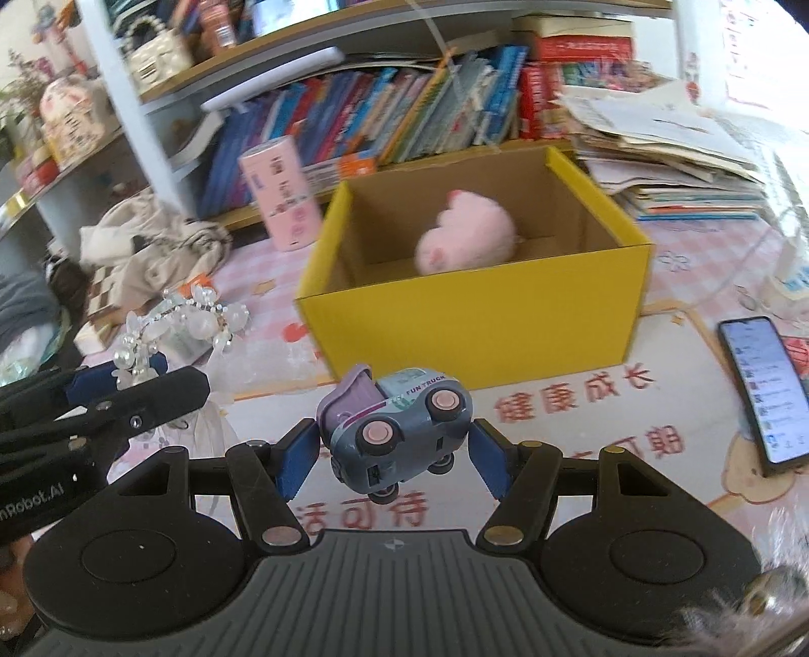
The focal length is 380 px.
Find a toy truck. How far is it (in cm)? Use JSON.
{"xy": [400, 425], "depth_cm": 12.6}
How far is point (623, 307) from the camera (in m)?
0.235
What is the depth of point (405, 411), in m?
0.129
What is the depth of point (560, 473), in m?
0.082
